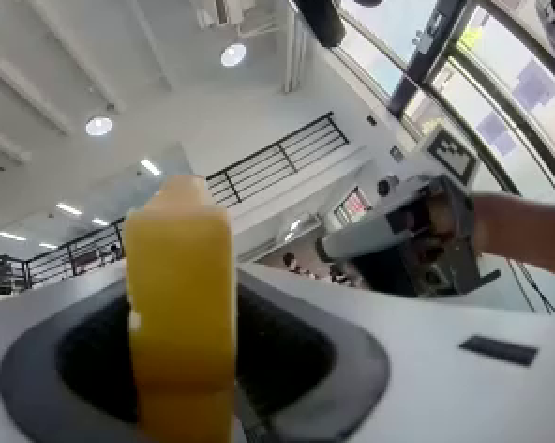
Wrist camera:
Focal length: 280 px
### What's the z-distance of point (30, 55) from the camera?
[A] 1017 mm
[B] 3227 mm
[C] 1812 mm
[B]

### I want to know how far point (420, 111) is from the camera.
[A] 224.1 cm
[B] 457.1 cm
[B]

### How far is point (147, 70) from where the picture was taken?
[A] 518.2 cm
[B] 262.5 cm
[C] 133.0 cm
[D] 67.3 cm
[A]

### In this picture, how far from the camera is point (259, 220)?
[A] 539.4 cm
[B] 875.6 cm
[A]

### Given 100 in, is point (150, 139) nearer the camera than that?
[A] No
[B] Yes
[A]

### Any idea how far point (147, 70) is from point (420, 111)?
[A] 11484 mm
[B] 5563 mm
[B]

